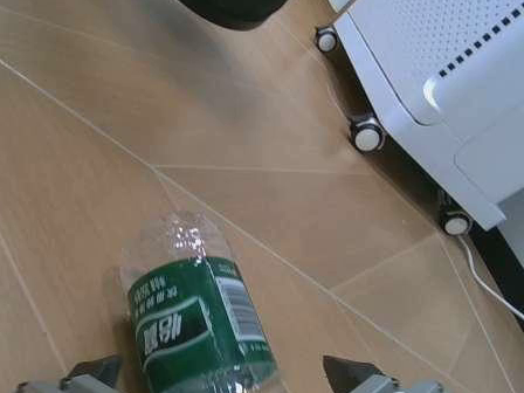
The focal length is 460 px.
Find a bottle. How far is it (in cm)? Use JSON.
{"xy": [204, 351], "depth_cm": 19.4}
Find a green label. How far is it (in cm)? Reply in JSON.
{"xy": [197, 326], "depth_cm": 19.9}
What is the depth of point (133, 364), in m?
0.23
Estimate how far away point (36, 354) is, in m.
0.20
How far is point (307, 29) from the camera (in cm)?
115.2
